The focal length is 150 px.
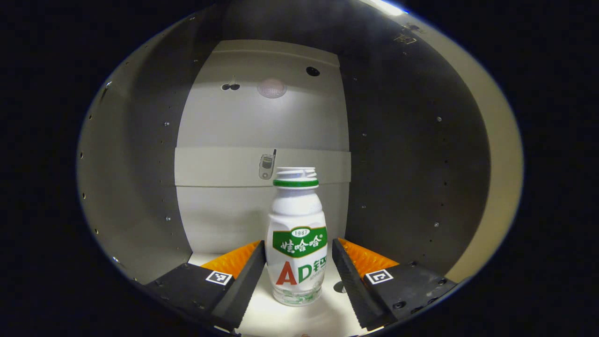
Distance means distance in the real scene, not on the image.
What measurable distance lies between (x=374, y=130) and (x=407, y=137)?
0.260ft

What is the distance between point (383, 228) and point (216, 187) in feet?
1.09

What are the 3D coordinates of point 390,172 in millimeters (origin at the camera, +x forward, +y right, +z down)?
(228, 160, 4)

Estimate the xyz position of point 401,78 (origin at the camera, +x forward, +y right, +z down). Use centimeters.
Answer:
(16.2, 17.7, -17.9)

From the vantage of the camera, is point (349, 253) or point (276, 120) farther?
point (276, 120)

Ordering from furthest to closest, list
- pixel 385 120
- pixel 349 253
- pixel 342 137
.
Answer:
pixel 342 137, pixel 385 120, pixel 349 253

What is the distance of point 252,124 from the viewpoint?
27.5 centimetres

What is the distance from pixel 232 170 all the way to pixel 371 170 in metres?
0.27

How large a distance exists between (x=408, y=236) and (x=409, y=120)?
215 mm

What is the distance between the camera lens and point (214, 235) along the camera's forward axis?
0.25 meters

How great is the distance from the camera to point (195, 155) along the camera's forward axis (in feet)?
0.78

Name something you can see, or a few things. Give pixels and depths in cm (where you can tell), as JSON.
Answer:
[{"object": "cabinet floor", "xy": [289, 320]}, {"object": "back wall", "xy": [262, 122], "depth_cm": 28.1}, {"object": "bottle", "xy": [297, 244]}]

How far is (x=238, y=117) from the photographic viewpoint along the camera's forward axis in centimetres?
26.5

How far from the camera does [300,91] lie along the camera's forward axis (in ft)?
0.99

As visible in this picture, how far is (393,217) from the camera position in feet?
0.70

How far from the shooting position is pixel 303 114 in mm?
306

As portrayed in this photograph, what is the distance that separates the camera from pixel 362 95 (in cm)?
27.0

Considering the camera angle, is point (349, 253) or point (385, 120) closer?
point (349, 253)
